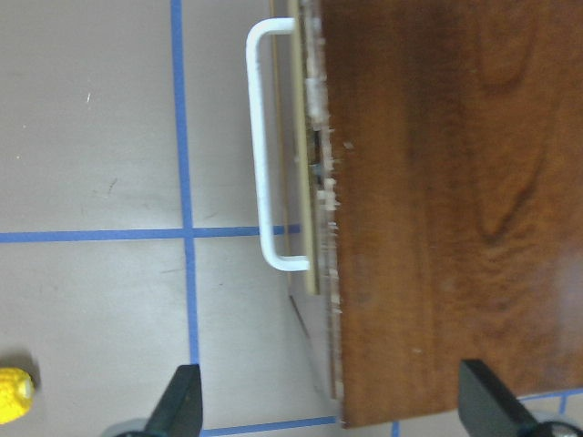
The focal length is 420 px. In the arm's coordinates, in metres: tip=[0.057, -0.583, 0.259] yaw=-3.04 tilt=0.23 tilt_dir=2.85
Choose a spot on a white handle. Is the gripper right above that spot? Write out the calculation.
White handle: pixel (274, 26)
Where the gripper would land: (268, 259)
Offset right in the image: about 0.007 m
Offset up in the image: about 0.154 m
Image right, in the arm's axes = (cos(yaw), sin(yaw)) = (cos(-3.04), sin(-3.04)) = (-0.995, -0.101)
Image up, in the arm's axes = (-sin(yaw), cos(yaw)) = (0.101, -0.995)
Move = offset right * image right + offset up * image up = 0.007 * (-0.995, -0.101) + 0.154 * (0.101, -0.995) = (0.009, -0.154) m
Goal = tip + move = (0.057, -0.583) + (0.009, -0.154) = (0.066, -0.737) m
Length of the move = sqrt(0.009^2 + (-0.154)^2) = 0.154 m
Lined up (within 0.02 m)? 0.154 >= 0.02, so no
